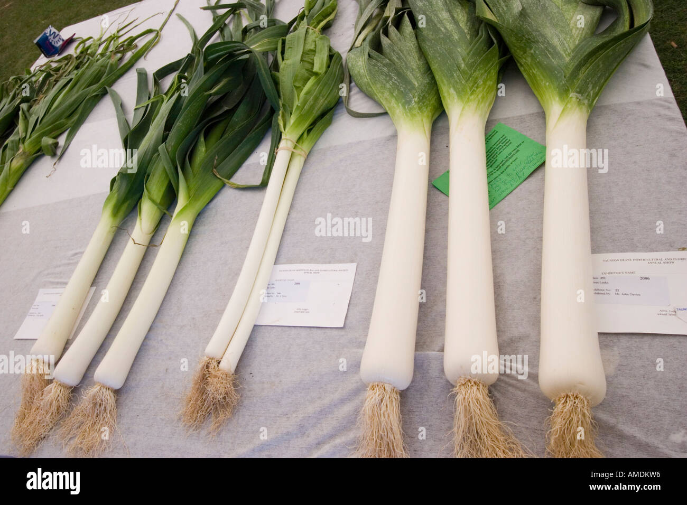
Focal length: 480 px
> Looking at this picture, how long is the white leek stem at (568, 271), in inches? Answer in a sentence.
Along its longest axis, the white leek stem at (568, 271) measures 12.7 in.
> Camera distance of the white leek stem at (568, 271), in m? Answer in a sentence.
The camera is separated from the white leek stem at (568, 271) by 0.559 m.
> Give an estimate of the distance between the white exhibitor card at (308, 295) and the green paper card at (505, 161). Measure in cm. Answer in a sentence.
The distance of the white exhibitor card at (308, 295) from the green paper card at (505, 161) is about 36.6 cm.
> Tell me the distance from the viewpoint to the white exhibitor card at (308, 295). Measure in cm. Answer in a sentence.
In camera coordinates, the white exhibitor card at (308, 295) has a depth of 71.2 cm.
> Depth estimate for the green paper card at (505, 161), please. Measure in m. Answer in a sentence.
The camera is separated from the green paper card at (505, 161) by 0.733 m.
